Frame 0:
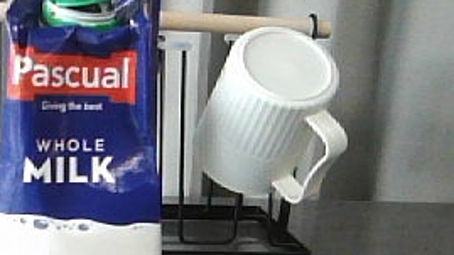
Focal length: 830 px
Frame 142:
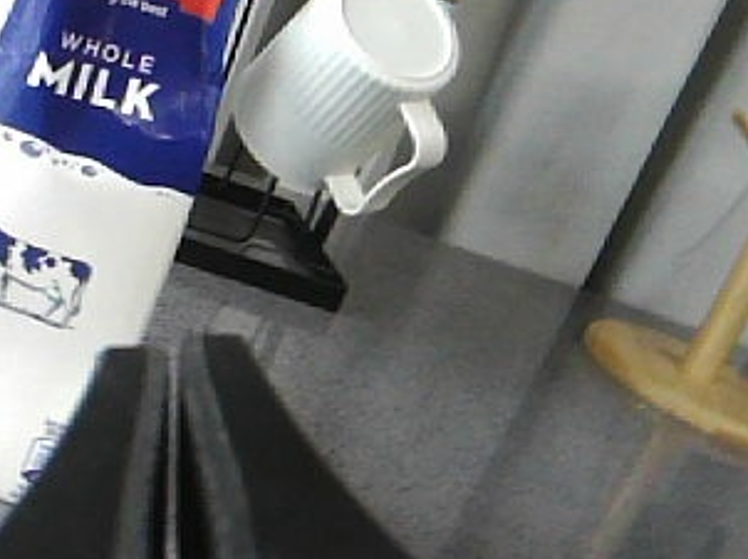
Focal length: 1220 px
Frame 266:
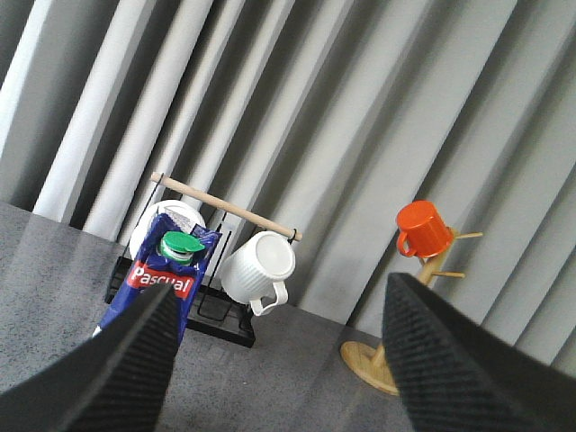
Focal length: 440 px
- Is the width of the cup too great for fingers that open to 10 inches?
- no
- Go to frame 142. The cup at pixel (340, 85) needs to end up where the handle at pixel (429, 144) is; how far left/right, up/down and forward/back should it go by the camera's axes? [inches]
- 1.6 inches to the right, 1.1 inches down, 0.2 inches back
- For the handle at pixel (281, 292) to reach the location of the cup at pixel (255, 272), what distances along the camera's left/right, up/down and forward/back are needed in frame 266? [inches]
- 1.4 inches to the left, 1.1 inches up, 0.1 inches back
